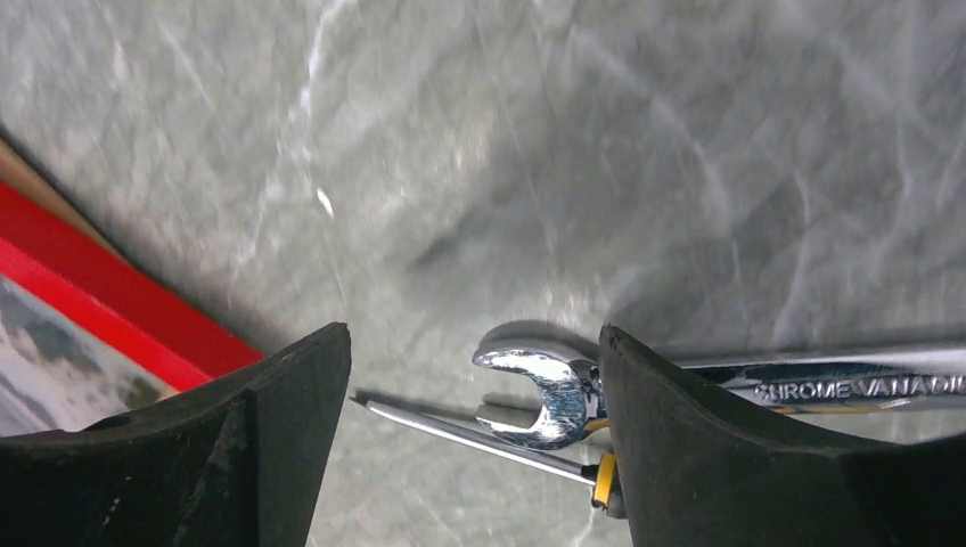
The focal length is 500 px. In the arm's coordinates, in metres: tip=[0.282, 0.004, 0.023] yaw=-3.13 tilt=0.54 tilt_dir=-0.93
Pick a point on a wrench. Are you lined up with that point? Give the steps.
Wrench: at (910, 376)
Spot straight below the gripper: (489, 310)
Offset right in the image ≈ 0.116 m
Offset up in the image ≈ 0.002 m
Image right, in the arm's axes = (cos(yaw), sin(yaw)) = (cos(-3.13), sin(-3.13)) = (-1.000, -0.012)
Image up, in the arm's axes = (-sin(yaw), cos(yaw)) = (0.012, -1.000)
Move = offset right * image right + offset up * image up = 0.116 * (-1.000, -0.012) + 0.002 * (0.012, -1.000) = (-0.116, -0.003) m
New position = tip + move = (0.282, 0.004) + (-0.116, -0.003) = (0.166, 0.001) m
Length of the move = sqrt((-0.116)^2 + (-0.003)^2) = 0.116 m
Lined up (within 0.02 m)? 0.116 >= 0.02, so no
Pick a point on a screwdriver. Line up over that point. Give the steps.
Screwdriver: at (595, 475)
Spot straight below the gripper: (489, 310)
Offset right in the image ≈ 0.039 m
Offset up in the image ≈ -0.061 m
Image right, in the arm's axes = (cos(yaw), sin(yaw)) = (cos(-3.13), sin(-3.13)) = (-1.000, -0.012)
Image up, in the arm's axes = (-sin(yaw), cos(yaw)) = (0.012, -1.000)
Move = offset right * image right + offset up * image up = 0.039 * (-1.000, -0.012) + (-0.061) * (0.012, -1.000) = (-0.040, 0.061) m
New position = tip + move = (0.282, 0.004) + (-0.040, 0.061) = (0.242, 0.065) m
Length of the move = sqrt((-0.040)^2 + 0.061^2) = 0.073 m
Lined up before moving (within 0.02 m)? 0.073 >= 0.02, so no
